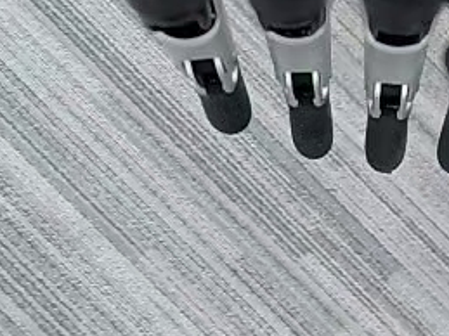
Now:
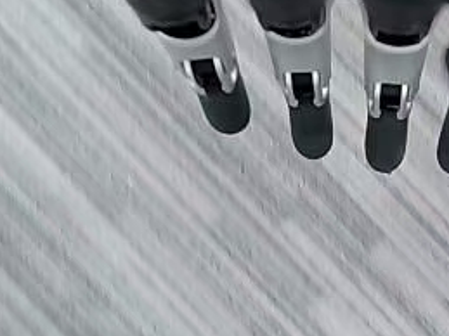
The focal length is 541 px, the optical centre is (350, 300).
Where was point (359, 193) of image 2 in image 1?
[374, 225]
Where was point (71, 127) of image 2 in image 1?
[91, 172]
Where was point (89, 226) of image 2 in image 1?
[112, 269]
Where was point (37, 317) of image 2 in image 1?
out of view
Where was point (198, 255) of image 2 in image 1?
[220, 293]
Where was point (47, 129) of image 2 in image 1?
[67, 175]
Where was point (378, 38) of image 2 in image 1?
on the gripper
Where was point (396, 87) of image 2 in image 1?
on the gripper
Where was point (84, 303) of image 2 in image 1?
out of view
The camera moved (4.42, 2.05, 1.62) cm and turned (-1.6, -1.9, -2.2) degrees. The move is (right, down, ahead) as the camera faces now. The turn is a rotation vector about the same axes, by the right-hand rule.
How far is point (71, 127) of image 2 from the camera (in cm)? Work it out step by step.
In image 1: (91, 172)
Lens distortion: small
Corrected for the turn = (91, 172) rotated by (1.6, 1.9, 2.2) degrees = (116, 149)
Shift in x = 116 - 71 = 45 px
Pixels from centre = 116 - 350 = -234 px
Depth = (focal length · move right - pixels from centre · move ahead) / shift = (541 · 4.42 - (-234) · 1.62) / 45 = (2391.22 - (-379.08)) / 45 = 2770.3 / 45 = 61.6 cm
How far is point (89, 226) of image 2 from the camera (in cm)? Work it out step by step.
In image 1: (112, 269)
Lens distortion: small
Corrected for the turn = (112, 269) rotated by (1.6, 1.9, 2.2) degrees = (134, 246)
Shift in x = 134 - 89 = 45 px
Pixels from centre = 134 - 350 = -216 px
Depth = (focal length · move right - pixels from centre · move ahead) / shift = (541 · 4.42 - (-216) · 1.62) / 45 = (2391.22 - (-349.92)) / 45 = 2741.14 / 45 = 60.9 cm
